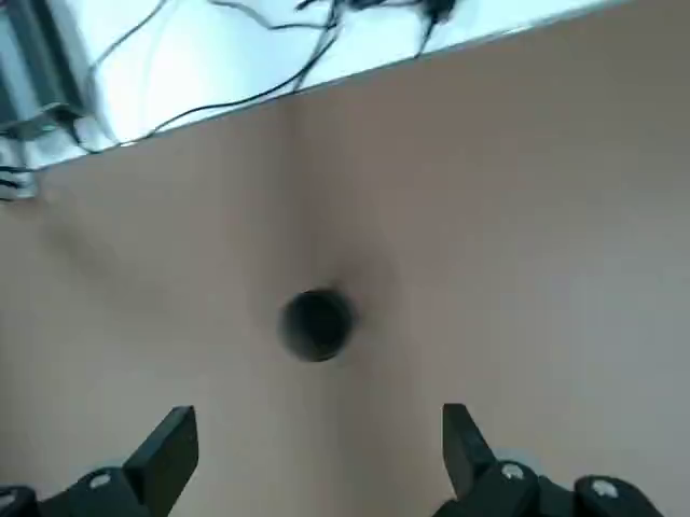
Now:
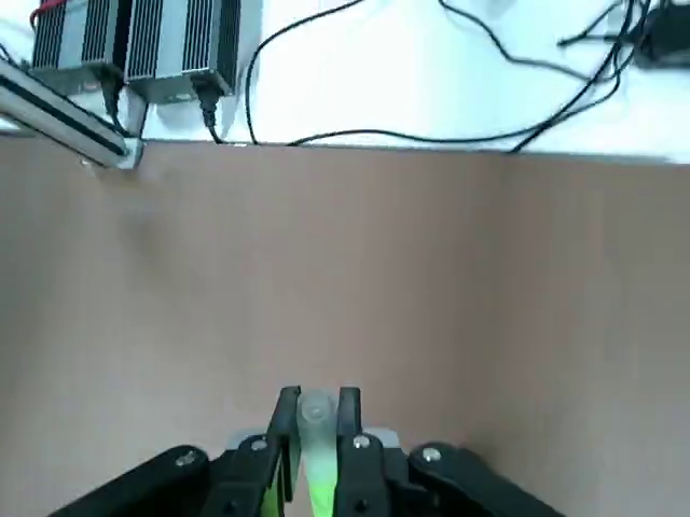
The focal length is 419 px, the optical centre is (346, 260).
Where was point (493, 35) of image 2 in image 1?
[254, 14]
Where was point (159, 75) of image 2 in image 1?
[22, 118]
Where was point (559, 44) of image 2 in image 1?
[298, 8]
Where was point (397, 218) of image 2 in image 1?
[234, 162]
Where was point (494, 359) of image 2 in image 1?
[322, 228]
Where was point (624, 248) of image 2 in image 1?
[375, 132]
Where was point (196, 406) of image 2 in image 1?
[150, 335]
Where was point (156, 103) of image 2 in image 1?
[29, 140]
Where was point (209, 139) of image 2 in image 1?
[85, 153]
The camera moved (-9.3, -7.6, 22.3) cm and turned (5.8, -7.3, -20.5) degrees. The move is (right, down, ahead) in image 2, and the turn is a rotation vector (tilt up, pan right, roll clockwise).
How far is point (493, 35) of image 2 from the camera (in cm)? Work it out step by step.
Same point in image 1: (254, 14)
Lens distortion: small
Without the rotation = (254, 14) rotated by (-5.8, 7.3, 20.5) degrees = (390, 62)
Disparity in x = 390 − 493 = -103 px
Pixels from centre = 390 − 346 = 44 px
Depth = (focal length × move right − pixels from centre × move ahead) / disparity = (419 × (-9.3) − 44 × 22.3) / (-103) = (-3896.7 − 981.2) / (-103) = -4877.9 / (-103) = 47.4 cm
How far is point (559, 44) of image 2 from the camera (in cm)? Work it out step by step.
Same point in image 1: (298, 8)
Lens distortion: small
Without the rotation = (298, 8) rotated by (-5.8, 7.3, 20.5) degrees = (431, 69)
Disparity in x = 431 − 559 = -128 px
Pixels from centre = 431 − 346 = 85 px
Depth = (focal length × move right − pixels from centre × move ahead) / disparity = (419 × (-9.3) − 85 × 22.3) / (-128) = (-3896.7 − 1895.5) / (-128) = -5792.2 / (-128) = 45.3 cm
